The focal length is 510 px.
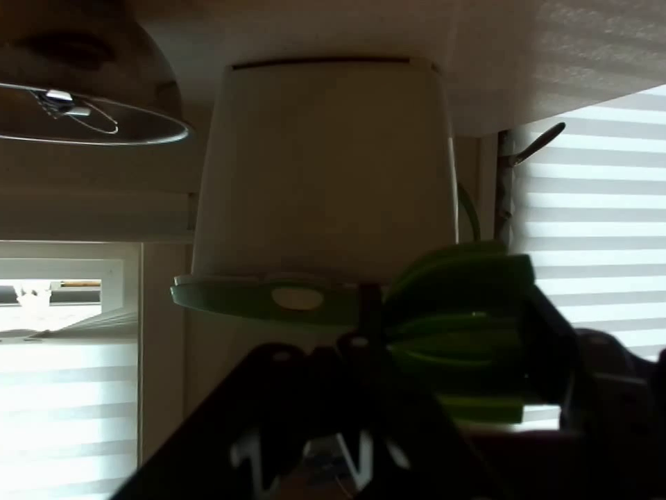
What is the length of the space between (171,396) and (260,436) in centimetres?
42.3

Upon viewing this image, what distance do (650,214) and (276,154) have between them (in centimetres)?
48.5

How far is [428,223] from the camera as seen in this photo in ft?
1.059

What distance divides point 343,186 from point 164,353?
269 millimetres

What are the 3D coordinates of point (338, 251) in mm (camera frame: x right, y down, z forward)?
(4, 1, 312)

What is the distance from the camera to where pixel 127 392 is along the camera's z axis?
48.3cm

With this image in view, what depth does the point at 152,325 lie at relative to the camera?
482 mm

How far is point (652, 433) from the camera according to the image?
0.083m

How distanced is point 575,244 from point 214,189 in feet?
1.378

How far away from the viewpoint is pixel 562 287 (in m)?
0.565

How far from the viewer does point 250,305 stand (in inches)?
12.26

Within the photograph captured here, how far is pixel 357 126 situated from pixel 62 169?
0.289 m

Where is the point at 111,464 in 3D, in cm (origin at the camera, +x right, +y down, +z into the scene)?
(-20.5, 19.8, 47.8)

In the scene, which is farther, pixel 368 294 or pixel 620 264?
pixel 620 264

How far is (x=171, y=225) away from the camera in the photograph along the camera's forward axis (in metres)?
0.476

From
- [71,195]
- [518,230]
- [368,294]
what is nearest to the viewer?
[368,294]

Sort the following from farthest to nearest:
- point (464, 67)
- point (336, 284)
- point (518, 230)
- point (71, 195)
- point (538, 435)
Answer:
point (518, 230), point (71, 195), point (464, 67), point (336, 284), point (538, 435)

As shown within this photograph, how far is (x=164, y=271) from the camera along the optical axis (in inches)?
19.07

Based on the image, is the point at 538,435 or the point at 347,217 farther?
the point at 347,217

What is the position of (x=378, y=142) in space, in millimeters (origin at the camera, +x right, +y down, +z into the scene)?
(30, -70, 330)

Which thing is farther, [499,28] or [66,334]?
[66,334]

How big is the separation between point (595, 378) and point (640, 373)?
0.066 ft

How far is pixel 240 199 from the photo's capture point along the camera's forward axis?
1.096ft
